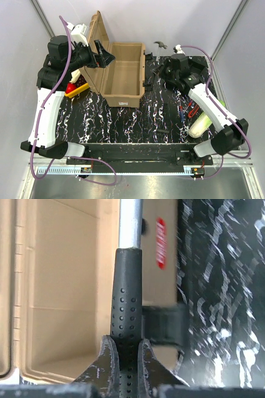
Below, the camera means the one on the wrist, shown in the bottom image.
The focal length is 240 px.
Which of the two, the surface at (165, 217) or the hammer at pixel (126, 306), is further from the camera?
The surface at (165, 217)
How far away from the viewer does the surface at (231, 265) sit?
0.365 metres
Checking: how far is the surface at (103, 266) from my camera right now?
0.525 metres
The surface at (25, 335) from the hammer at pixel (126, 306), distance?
0.329 metres
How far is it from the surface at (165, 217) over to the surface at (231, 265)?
0.128 metres
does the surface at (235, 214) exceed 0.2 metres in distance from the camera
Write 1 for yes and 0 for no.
1
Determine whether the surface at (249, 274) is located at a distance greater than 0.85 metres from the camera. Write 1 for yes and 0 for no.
0
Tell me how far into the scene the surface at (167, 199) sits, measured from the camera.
0.393 metres
